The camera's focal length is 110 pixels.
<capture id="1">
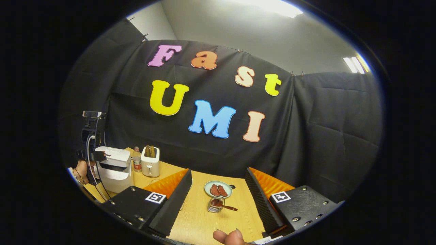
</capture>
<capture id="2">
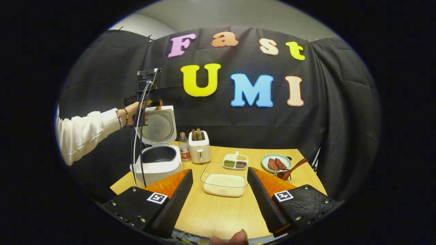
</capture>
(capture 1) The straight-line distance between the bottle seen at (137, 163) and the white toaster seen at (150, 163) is 11.5cm.
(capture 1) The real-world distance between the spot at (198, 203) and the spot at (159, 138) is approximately 65.6cm.
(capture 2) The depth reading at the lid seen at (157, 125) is 51.3cm.
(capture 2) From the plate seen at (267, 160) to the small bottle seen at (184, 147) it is 52.7cm.
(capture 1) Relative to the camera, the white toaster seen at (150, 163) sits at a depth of 53.3cm.
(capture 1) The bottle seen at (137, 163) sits 51.8cm from the camera.
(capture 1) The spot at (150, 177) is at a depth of 55.2cm.
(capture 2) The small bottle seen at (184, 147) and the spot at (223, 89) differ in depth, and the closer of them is the small bottle seen at (184, 147).
